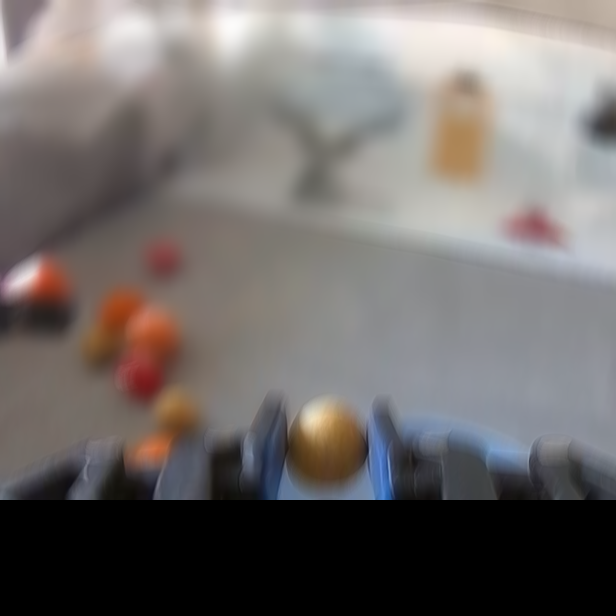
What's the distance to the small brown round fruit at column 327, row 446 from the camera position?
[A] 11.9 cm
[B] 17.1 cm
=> [A] 11.9 cm
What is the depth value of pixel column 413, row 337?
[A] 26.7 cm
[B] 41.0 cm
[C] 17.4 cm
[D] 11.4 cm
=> [B] 41.0 cm
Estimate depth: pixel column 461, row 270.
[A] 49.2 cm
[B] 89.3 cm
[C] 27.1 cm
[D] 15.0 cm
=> [A] 49.2 cm
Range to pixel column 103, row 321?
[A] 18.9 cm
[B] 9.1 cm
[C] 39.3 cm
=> [C] 39.3 cm
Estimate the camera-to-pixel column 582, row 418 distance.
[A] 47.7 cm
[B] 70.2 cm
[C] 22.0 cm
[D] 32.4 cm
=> [D] 32.4 cm
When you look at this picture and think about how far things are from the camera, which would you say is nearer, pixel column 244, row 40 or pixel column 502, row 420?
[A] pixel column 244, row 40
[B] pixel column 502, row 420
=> [B] pixel column 502, row 420
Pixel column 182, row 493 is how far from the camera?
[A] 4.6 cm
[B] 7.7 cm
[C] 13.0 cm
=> [B] 7.7 cm
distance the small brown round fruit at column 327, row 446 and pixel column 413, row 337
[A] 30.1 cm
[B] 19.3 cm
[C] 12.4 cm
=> [A] 30.1 cm
